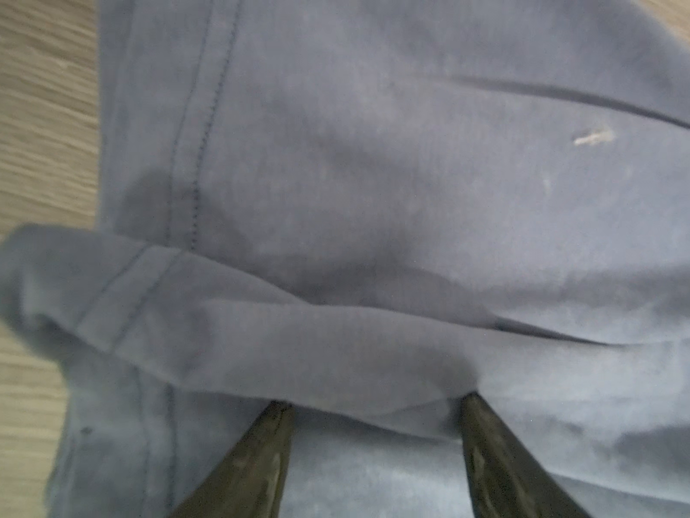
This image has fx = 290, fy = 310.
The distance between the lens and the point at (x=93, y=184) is 0.090 m.
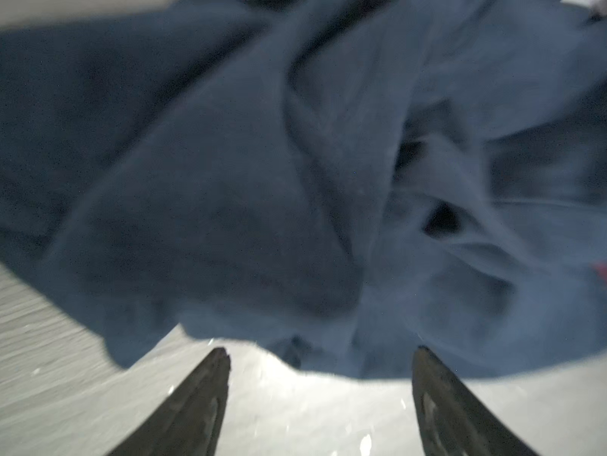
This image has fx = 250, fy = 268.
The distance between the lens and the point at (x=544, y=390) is 0.185 m.
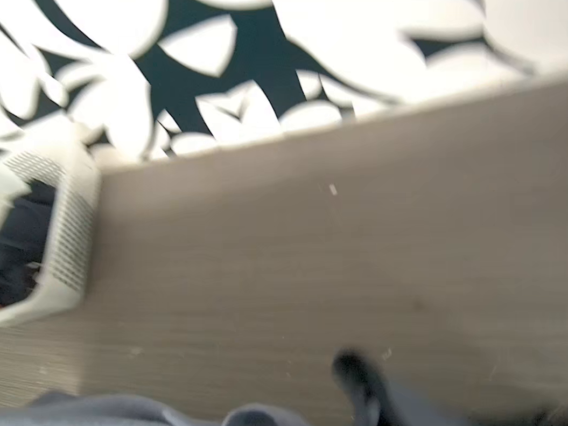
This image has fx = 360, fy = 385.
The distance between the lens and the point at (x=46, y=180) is 0.734 m.
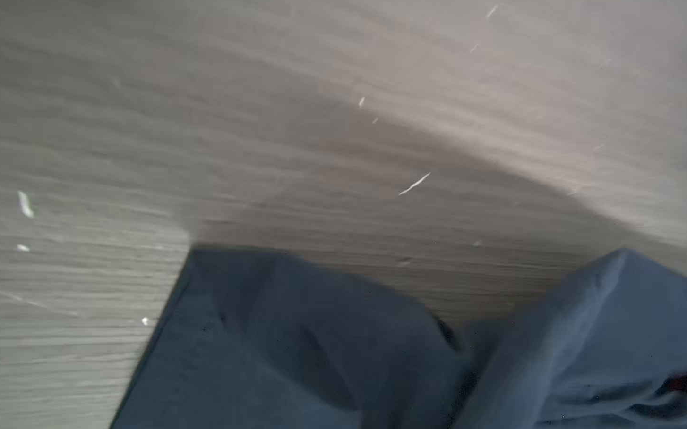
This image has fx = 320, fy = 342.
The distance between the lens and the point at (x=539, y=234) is 0.220 m.
